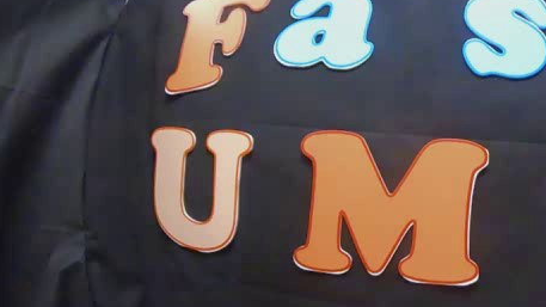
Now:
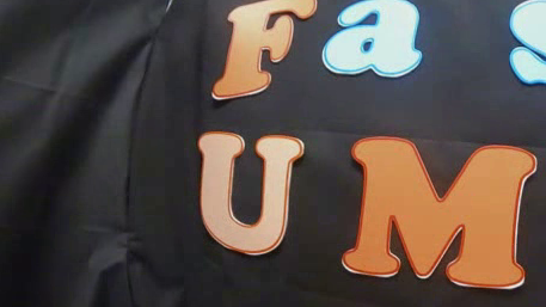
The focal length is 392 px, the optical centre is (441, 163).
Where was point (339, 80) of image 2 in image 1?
[290, 73]
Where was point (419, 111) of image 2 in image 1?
[370, 104]
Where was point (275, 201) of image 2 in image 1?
[226, 197]
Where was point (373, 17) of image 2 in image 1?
[326, 9]
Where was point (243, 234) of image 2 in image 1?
[195, 231]
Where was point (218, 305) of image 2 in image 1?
[175, 304]
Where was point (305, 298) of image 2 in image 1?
[259, 296]
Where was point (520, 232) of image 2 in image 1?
[472, 227]
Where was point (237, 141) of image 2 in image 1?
[188, 136]
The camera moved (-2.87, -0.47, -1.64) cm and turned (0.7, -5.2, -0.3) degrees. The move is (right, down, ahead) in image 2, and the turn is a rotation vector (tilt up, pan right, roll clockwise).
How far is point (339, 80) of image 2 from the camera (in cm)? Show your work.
Same point in image 1: (290, 73)
Lens distortion: too large to triangulate
Depth ≈ 82.5 cm
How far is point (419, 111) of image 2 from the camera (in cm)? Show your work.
Same point in image 1: (370, 104)
Lens distortion: too large to triangulate
Depth ≈ 79.4 cm
